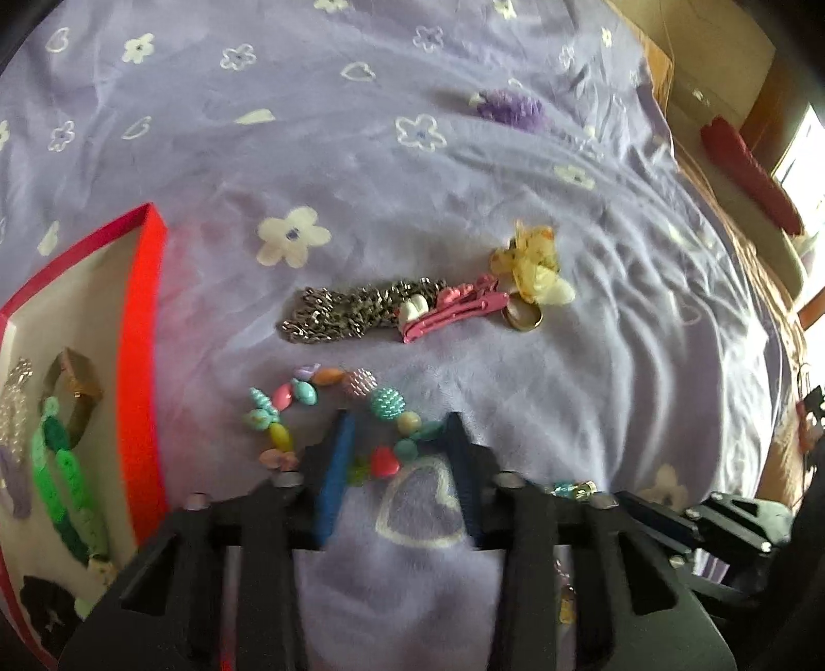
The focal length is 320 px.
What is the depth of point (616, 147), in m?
0.38
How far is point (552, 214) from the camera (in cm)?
19.4
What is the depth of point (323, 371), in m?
0.13
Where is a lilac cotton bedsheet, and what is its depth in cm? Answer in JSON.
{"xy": [322, 127], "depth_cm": 20.5}
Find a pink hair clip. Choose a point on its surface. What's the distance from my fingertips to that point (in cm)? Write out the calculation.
Where the fingertips would meet: at (397, 422), depth ≈ 13.1 cm
Pink hair clip: at (462, 301), depth ≈ 14.8 cm
Ahead = object depth - fingertip depth = 14.8 - 13.1 = 1.7 cm
Right of the fingertips ≈ 3.1 cm
Down from the fingertips ≈ -5.2 cm
Distance = sqrt(ahead^2 + right^2 + down^2) = sqrt(1.7^2 + 3.1^2 + (-5.2)^2) = 6.3 cm
